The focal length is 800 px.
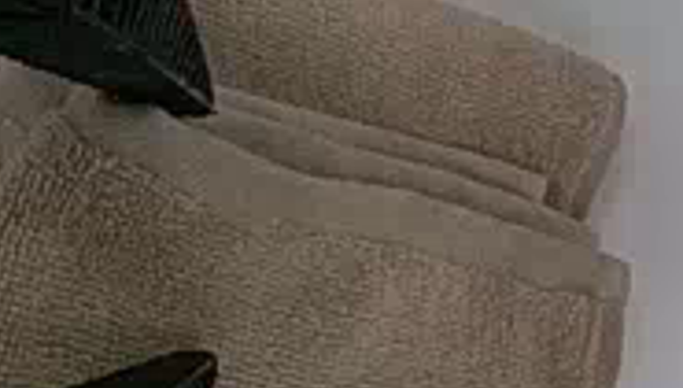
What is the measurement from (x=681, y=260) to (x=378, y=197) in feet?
0.424

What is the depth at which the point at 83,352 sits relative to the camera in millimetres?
202

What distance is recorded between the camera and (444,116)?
246 millimetres

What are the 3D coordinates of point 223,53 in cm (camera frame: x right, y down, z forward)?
(-3.1, -3.9, 23.4)

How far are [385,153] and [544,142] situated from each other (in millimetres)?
54

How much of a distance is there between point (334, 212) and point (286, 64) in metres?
0.047

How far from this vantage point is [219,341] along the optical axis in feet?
0.683

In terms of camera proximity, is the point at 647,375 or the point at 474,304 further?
the point at 647,375

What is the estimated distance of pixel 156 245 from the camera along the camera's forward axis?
8.07 inches

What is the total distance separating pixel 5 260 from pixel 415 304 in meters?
0.099

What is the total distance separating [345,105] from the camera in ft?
0.790

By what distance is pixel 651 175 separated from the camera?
0.280m

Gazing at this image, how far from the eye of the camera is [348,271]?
219 millimetres

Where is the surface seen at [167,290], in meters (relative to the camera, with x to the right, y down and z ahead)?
(-0.041, 0.024, 0.206)

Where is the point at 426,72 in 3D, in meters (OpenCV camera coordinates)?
(0.026, -0.037, 0.244)

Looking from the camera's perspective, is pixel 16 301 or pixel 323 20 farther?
pixel 323 20

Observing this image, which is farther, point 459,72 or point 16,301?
point 459,72

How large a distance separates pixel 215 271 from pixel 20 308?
0.142ft

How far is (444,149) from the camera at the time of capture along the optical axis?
24.4 centimetres

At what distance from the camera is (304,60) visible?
0.779 feet

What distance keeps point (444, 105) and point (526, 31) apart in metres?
0.037
